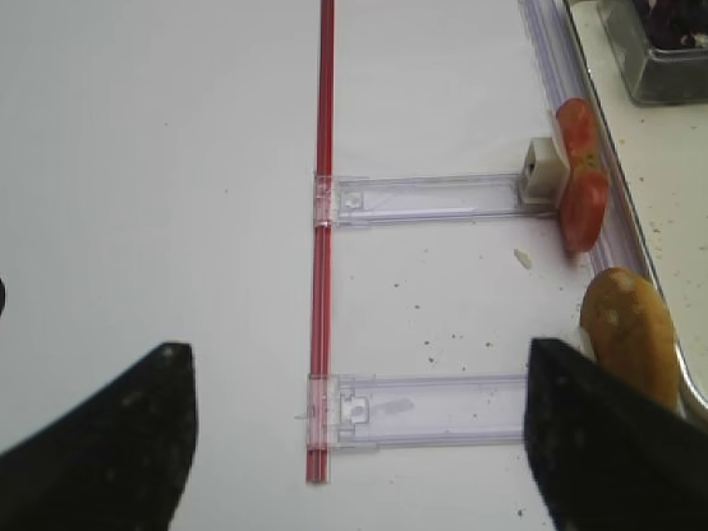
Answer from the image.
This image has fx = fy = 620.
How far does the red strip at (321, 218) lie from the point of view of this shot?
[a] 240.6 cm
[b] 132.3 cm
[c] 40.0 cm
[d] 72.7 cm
c
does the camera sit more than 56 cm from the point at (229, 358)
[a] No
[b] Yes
a
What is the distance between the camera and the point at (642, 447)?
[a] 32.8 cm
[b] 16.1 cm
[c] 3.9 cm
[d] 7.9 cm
d
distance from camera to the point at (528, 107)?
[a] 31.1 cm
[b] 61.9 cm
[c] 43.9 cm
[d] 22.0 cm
c
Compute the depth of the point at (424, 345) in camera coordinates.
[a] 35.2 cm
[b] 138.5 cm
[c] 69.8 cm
a
